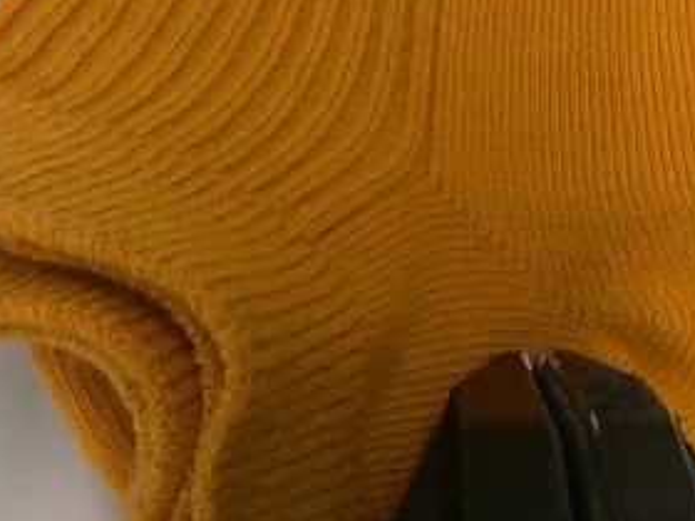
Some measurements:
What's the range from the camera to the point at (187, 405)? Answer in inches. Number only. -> 3
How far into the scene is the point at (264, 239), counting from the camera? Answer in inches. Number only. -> 3
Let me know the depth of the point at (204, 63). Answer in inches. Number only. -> 4
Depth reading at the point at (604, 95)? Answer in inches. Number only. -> 4
